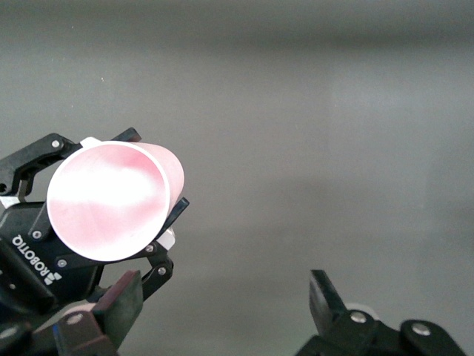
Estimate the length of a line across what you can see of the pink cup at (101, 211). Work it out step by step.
Real size ≈ 7.7 cm
Opposite edges: (77, 253), (141, 143)
Size in the image = sqrt((141 - 77)^2 + (253 - 143)^2) = 127 px
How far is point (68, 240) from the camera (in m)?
0.173
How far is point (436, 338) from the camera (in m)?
0.091
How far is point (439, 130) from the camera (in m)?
0.558
